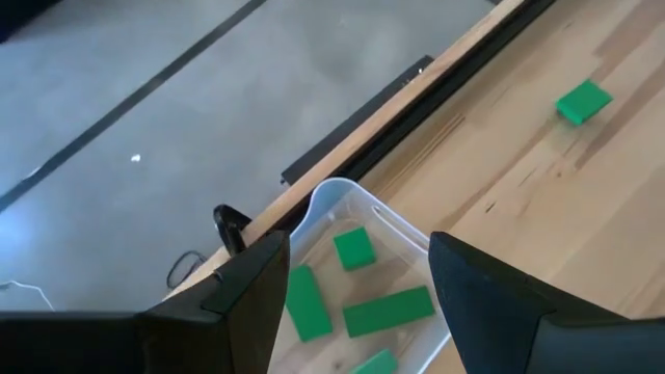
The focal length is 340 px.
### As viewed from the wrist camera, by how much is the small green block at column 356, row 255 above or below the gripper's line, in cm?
9.7 down

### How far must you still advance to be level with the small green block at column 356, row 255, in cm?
16.0

